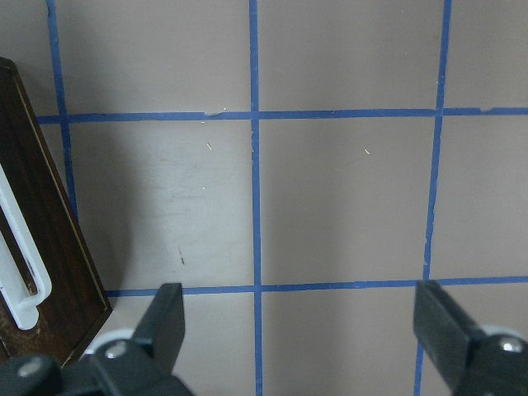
Is the handle left or right of the robot hand? Use a full sentence.
Answer:
To line up with the handle, the gripper must shift left.
Determine the axial distance between the fingertips and the handle. Use a full sentence.
Answer:
The gripper's remaining advance to be level with the handle is 17.0 cm.
Which vertical way does the arm shift, in its camera's picture, to aim straight at the handle? Use a full sentence.
Answer:
Going by the hand-eye camera, the hand must shift toward the handle down.
